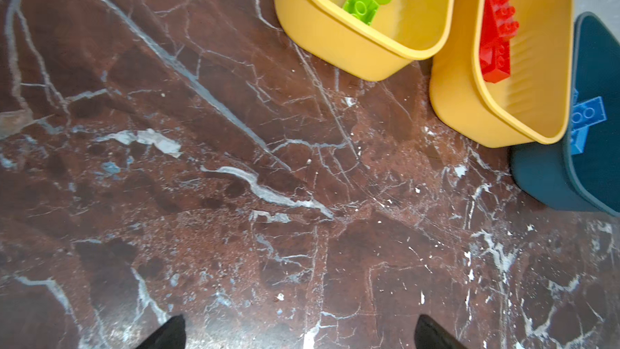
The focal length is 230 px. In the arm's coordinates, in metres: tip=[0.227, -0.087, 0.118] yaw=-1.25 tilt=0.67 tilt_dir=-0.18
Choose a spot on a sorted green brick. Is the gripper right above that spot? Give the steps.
Sorted green brick: at (363, 11)
Going straight down, the gripper lands at: (250, 276)
Gap right in the image ≈ 0.103 m
Gap up in the image ≈ 0.239 m
Image right, in the arm's axes = (cos(yaw), sin(yaw)) = (cos(-1.25), sin(-1.25)) = (0.315, -0.949)
Image up, in the arm's axes = (-sin(yaw), cos(yaw)) = (0.949, 0.315)
Move = gap right · image right + gap up · image up = 0.103 · (0.315, -0.949) + 0.239 · (0.949, 0.315) = (0.259, -0.022) m
Goal = tip + move = (0.227, -0.087) + (0.259, -0.022) = (0.486, -0.109) m
Length of the move = √(0.259² + (-0.022)²) = 0.260 m
Lined up (within 0.02 m)? 0.260 ≥ 0.02, so no
